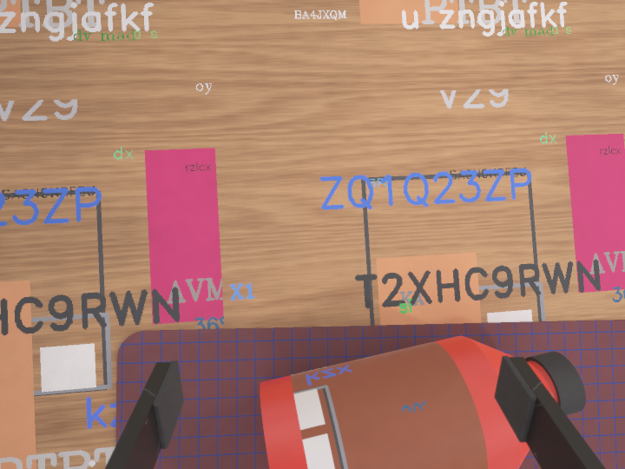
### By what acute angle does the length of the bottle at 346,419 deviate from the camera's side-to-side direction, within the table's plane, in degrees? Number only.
12

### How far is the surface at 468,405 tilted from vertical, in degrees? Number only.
66

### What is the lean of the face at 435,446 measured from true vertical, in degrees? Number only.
86

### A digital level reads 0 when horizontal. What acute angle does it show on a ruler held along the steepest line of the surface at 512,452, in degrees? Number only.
17

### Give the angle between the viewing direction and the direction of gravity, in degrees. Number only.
6

